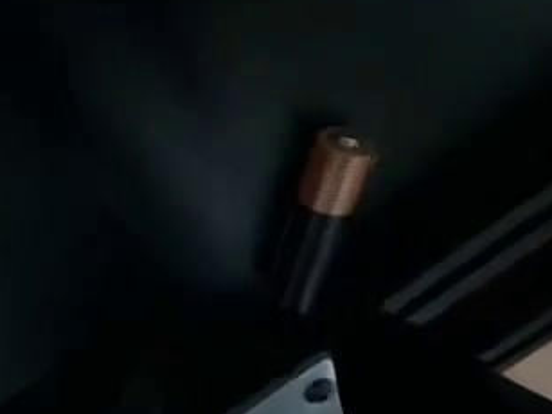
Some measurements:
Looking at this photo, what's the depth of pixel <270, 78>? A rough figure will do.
0.13 m
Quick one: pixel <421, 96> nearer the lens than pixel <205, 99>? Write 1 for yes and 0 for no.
0
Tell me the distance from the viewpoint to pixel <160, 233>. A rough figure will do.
0.14 m
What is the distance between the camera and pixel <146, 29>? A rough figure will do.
0.11 m
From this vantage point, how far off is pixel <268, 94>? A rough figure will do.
0.13 m
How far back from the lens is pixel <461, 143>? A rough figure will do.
0.16 m
